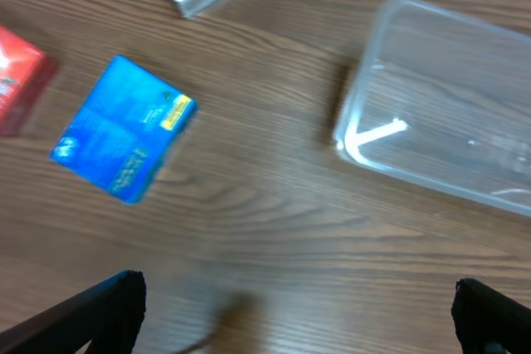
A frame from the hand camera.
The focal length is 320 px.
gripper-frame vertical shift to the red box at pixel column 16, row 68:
Up 33 mm
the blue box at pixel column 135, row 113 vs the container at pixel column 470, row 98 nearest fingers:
The blue box
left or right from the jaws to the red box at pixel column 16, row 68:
Left
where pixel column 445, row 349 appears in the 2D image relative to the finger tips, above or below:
Below
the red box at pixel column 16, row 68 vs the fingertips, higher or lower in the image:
Higher
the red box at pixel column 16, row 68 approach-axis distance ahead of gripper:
221 mm
